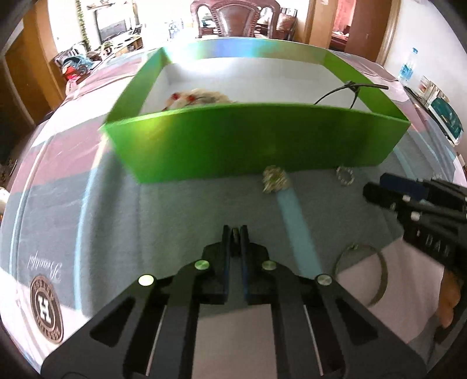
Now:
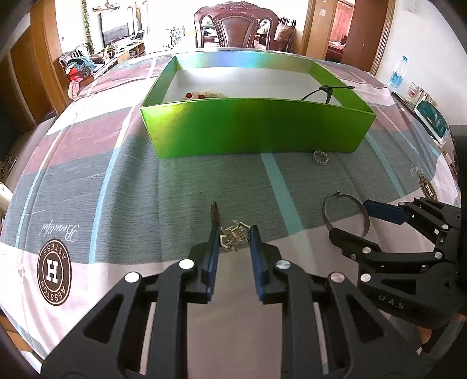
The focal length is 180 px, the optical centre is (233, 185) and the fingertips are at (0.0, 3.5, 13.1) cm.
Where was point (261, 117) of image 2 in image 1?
[269, 127]
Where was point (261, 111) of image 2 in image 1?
[268, 121]
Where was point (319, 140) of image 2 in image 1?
[342, 153]
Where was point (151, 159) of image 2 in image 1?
[131, 184]
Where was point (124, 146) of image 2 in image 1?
[99, 168]
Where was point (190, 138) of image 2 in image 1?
[175, 159]
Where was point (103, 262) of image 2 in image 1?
[88, 312]
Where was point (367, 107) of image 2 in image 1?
[398, 112]
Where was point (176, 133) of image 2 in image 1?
[158, 153]
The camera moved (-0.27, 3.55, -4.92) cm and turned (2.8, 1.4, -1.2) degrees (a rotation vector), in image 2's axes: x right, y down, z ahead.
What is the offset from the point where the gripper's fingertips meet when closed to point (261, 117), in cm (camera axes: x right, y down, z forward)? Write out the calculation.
Same point in image 1: (269, 127)
Lens distortion: too large to triangulate
Estimated depth ~ 16.5 cm
Right of the camera ~ 2.7 cm
Down from the camera ~ -6.6 cm
From the fingertips = (right, down, depth) - fingertips = (2.7, -6.6, 16.5) - (0.0, 3.5, 13.1) = (2.7, -10.1, 3.4) cm
If I closed now, would that point be between the fingertips? no
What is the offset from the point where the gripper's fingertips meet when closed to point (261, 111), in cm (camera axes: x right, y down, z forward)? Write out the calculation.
Same point in image 1: (268, 121)
Lens distortion: too large to triangulate
Estimated depth ~ 15.9 cm
Right of the camera ~ 2.6 cm
Down from the camera ~ -6.9 cm
From the fingertips = (right, down, depth) - fingertips = (2.6, -6.9, 15.9) - (0.0, 3.5, 13.1) = (2.6, -10.4, 2.8) cm
If I closed now, would that point be between the fingertips? no
